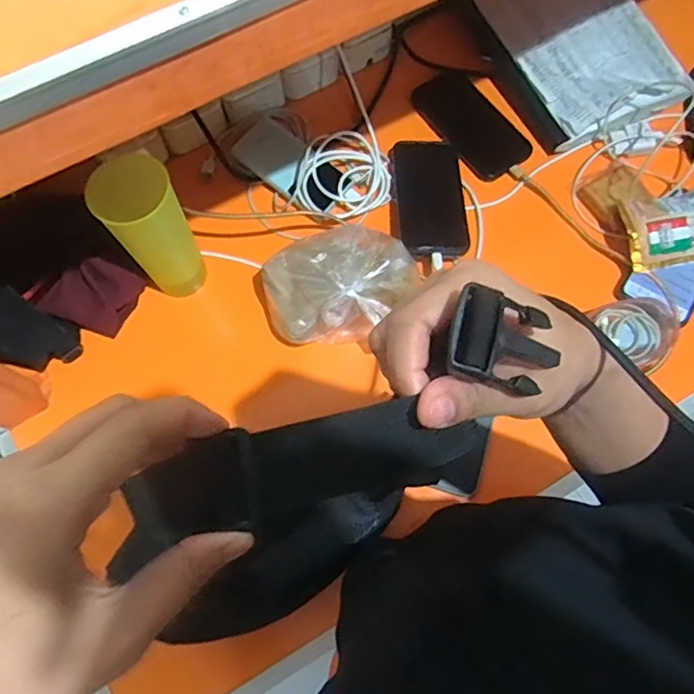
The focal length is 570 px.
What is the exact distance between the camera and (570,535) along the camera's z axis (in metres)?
0.291

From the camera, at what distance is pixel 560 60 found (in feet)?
2.403

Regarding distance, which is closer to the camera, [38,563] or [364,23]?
[38,563]

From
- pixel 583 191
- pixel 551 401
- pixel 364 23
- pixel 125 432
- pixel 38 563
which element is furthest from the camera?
pixel 583 191

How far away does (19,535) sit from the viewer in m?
0.162

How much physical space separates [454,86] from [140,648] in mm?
722

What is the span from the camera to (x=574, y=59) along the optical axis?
28.74 inches

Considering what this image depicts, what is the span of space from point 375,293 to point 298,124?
29.0 centimetres

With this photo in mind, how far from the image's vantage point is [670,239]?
2.083 feet

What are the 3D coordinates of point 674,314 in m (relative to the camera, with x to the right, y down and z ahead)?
(0.354, -0.035, 0.622)

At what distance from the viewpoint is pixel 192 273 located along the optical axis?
25.16 inches

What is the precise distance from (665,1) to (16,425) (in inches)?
41.86

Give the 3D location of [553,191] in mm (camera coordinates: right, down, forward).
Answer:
(249, -187, 693)

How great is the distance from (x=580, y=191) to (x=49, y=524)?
2.238ft

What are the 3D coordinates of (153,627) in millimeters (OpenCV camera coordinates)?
(-64, 93, 190)

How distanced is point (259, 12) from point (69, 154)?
14.6 centimetres

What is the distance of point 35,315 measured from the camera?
0.567 meters

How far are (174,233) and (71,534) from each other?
43.9 centimetres

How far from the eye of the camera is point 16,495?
169 millimetres

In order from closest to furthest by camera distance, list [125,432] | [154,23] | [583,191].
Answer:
[125,432], [154,23], [583,191]

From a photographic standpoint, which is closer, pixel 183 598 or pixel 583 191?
pixel 183 598

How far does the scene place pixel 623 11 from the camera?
2.500 ft

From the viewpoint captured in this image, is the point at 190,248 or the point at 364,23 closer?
the point at 364,23
